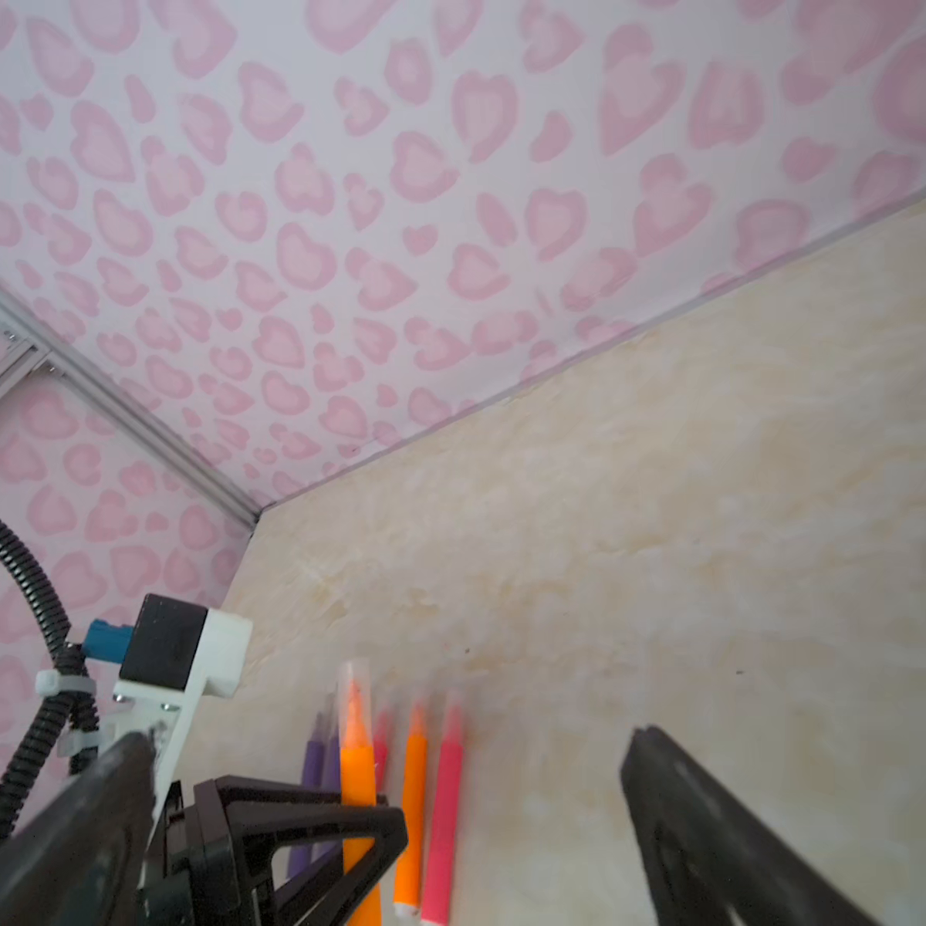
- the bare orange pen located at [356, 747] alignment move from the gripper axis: 1.2 cm to the left and 12.5 cm down
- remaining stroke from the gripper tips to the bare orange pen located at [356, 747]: 9.5 cm
